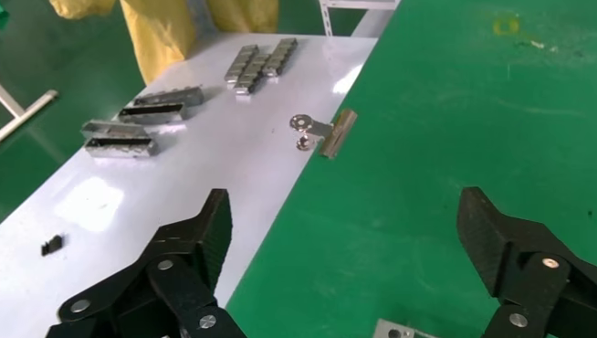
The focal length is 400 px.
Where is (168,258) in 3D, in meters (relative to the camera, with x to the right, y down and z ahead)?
(-0.037, 0.026, 0.116)

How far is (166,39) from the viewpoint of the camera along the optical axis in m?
0.817

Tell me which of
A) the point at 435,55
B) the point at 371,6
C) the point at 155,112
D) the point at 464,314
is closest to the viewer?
the point at 464,314

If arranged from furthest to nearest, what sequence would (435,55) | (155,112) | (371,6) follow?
(371,6) → (155,112) → (435,55)

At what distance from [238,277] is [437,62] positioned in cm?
34.8

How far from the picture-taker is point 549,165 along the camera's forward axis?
1.125 feet

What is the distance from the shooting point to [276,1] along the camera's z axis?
0.867m

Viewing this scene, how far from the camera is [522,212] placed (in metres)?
0.315

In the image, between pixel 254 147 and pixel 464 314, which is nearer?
pixel 464 314

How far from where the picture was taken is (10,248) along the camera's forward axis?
0.532 meters

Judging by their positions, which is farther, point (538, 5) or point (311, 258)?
point (538, 5)

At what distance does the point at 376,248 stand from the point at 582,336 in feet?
0.726

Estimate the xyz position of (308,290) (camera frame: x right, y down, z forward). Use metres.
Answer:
(0.008, 0.093, 0.303)

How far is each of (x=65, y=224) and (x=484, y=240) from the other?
0.567 m

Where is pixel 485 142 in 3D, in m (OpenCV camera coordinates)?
(0.180, -0.025, 0.376)

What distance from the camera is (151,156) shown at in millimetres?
634

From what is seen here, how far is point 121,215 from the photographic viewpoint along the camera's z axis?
1.792ft

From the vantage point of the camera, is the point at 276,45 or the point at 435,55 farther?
the point at 276,45

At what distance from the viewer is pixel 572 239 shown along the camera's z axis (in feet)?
0.951

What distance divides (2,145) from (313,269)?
7.833 ft

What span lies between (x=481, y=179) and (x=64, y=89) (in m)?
2.626

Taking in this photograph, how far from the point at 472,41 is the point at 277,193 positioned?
0.317m

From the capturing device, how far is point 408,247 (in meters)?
0.313
